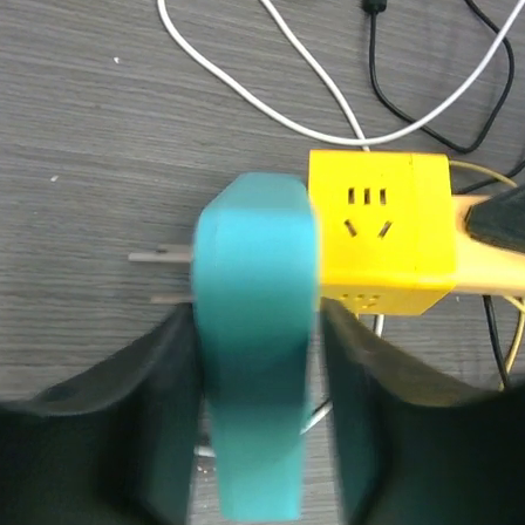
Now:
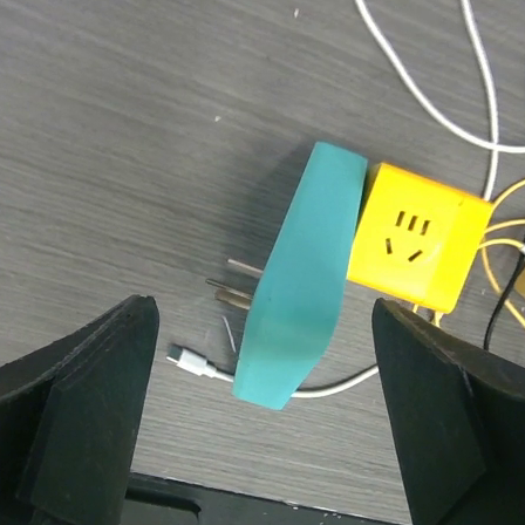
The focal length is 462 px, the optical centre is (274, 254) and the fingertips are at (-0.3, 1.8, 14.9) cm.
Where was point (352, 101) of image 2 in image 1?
[202, 131]
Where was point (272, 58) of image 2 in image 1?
[102, 105]
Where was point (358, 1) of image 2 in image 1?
[178, 40]
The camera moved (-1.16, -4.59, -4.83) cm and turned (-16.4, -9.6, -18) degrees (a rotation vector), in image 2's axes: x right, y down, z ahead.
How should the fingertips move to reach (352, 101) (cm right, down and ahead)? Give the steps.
Same point in image 1: (202, 131)
Lens distortion: small
Without the rotation = (202, 131) rotated by (16.4, 9.6, 18) degrees = (344, -30)
Parallax in y = -30 - 101 = -131 px
Pixels from centre = -30 - 254 = -284 px
Depth = (focal length × move down - pixels from centre × move ahead) / parallax = (462 × (-4.59) - (-284) × (-4.83)) / (-131) = (-2120.58 - 1371.72) / (-131) = -3492.3 / (-131) = 26.7 cm
Right of the camera = (x - centre x) × depth / focal length = (352 - 274) × 26.7 / 462 = 4.5 cm
Down from the camera = (y - centre y) × depth / focal length = (101 - 254) × 26.7 / 462 = -8.8 cm
Offset = (right, down, depth) - fingertips = (4.5, -8.8, 26.7) - (-0.3, 1.8, 14.9) = (4.8, -10.6, 11.8) cm
Between the fingers? no
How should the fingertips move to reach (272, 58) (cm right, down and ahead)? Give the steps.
Same point in image 1: (102, 105)
Lens distortion: small
Without the rotation = (102, 105) rotated by (16.4, 9.6, 18) degrees = (247, -91)
Parallax in y = -91 - 58 = -149 px
Pixels from centre = -91 - 254 = -345 px
Depth = (focal length × move down - pixels from centre × move ahead) / parallax = (462 × (-4.59) - (-345) × (-4.83)) / (-149) = (-2120.58 - 1666.35) / (-149) = -3786.93 / (-149) = 25.4 cm
Right of the camera = (x - centre x) × depth / focal length = (272 - 274) × 25.4 / 462 = -0.1 cm
Down from the camera = (y - centre y) × depth / focal length = (58 - 254) × 25.4 / 462 = -10.8 cm
Offset = (right, down, depth) - fingertips = (-0.1, -10.8, 25.4) - (-0.3, 1.8, 14.9) = (0.2, -12.6, 10.5) cm
Between the fingers? no
